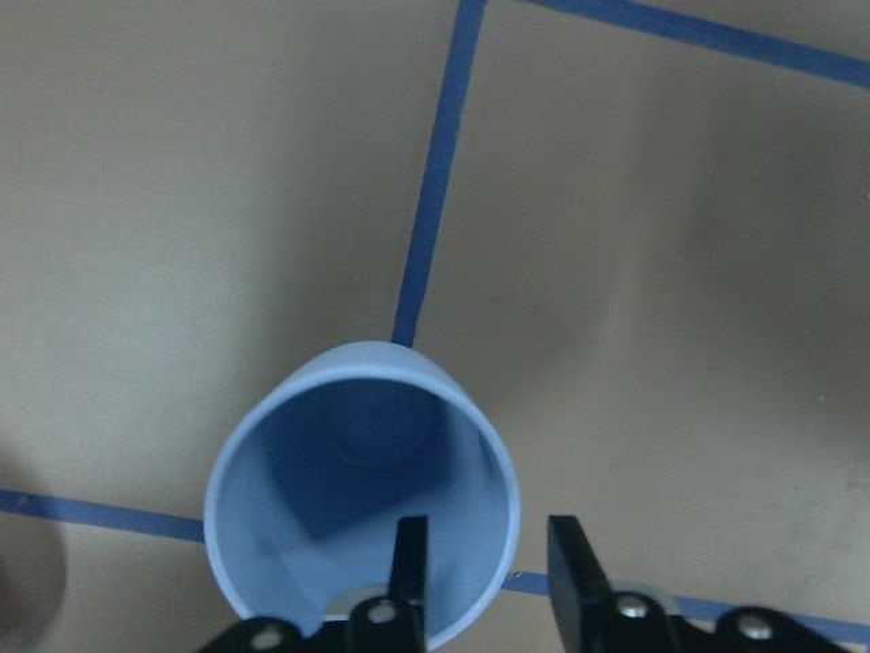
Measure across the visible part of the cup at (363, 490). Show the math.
Physical size ≈ 7.8 cm
Endpoints: (210, 475), (519, 506)
Apparent size = √((519 - 210)² + (506 - 475)²) = 311 px
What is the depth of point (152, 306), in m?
0.250
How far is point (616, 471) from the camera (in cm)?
27.0
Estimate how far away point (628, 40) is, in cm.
24.4
